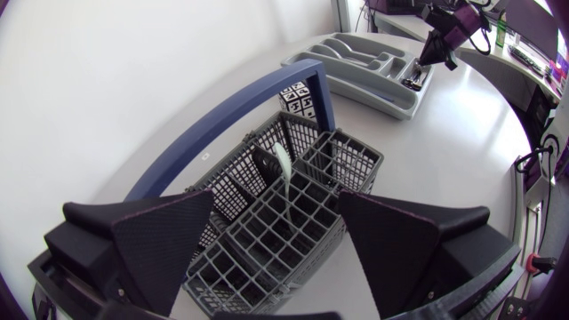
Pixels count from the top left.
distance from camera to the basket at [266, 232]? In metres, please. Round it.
0.16 m

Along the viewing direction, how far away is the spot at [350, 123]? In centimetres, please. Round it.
38 cm

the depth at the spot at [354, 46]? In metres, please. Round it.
0.58 m

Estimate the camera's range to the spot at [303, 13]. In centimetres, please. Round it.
87 cm

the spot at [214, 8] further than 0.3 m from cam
yes

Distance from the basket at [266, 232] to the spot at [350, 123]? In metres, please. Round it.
0.30 m

